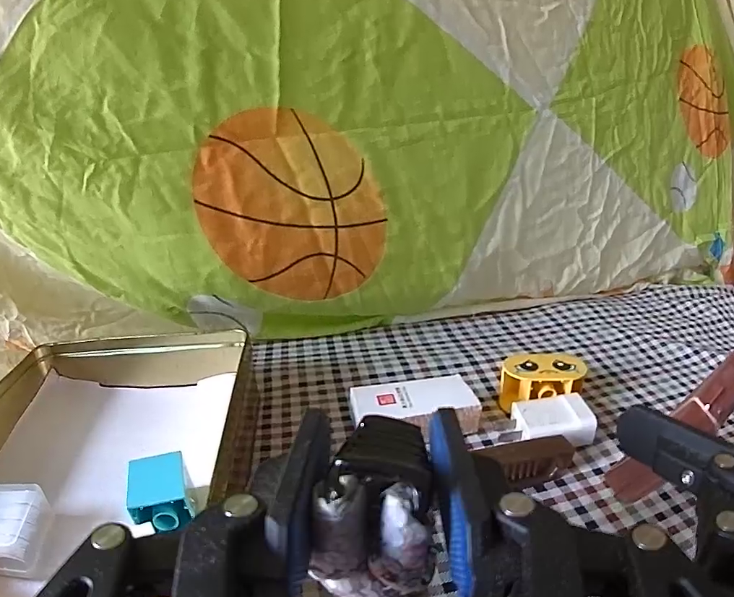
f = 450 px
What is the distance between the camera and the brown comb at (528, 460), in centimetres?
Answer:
21.5 cm
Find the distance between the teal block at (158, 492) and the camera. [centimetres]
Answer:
17.9 cm
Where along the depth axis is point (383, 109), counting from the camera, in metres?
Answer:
0.336 m
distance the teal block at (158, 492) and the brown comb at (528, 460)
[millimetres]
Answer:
190 mm
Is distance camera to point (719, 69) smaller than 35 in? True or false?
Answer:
true
